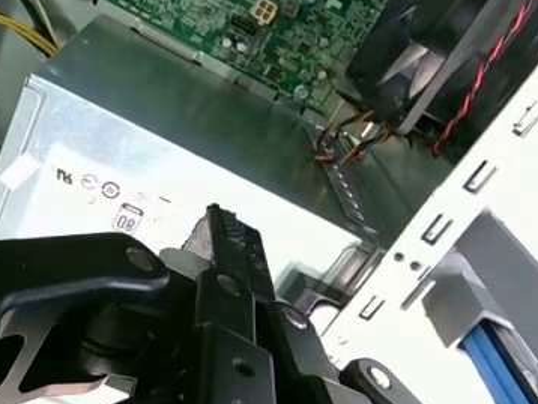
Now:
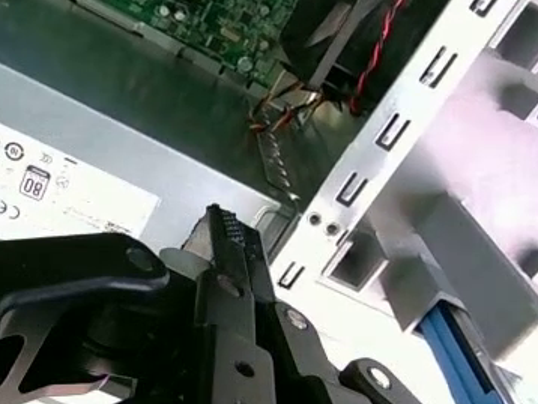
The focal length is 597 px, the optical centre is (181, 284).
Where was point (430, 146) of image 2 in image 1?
hidden
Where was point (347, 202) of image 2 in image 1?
[431, 240]
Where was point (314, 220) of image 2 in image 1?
[398, 257]
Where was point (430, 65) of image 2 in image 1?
[521, 117]
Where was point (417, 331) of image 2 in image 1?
[460, 348]
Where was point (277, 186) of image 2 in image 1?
[354, 221]
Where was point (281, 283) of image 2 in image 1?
[362, 315]
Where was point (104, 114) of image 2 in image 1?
[199, 156]
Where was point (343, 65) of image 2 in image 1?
[431, 113]
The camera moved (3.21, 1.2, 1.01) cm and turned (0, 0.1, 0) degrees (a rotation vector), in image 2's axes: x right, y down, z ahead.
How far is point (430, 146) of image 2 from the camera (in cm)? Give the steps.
In image 1: hidden, so can't triangulate
Depth by eye ≈ 35.4 cm
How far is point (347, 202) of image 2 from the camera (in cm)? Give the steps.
In image 1: (431, 240)
Lens distortion: small
Without the rotation = (431, 240) rotated by (0, -0.1, 0) degrees = (430, 240)
Shift in x = 430 - 347 = 83 px
Pixels from centre = 430 - 181 = 249 px
Depth = (focal length × move right - pixels from centre × move ahead) / shift = (597 × 3.21 - 249 × 1.01) / 83 = (1916.37 - 251.49) / 83 = 1664.88 / 83 = 20.1 cm
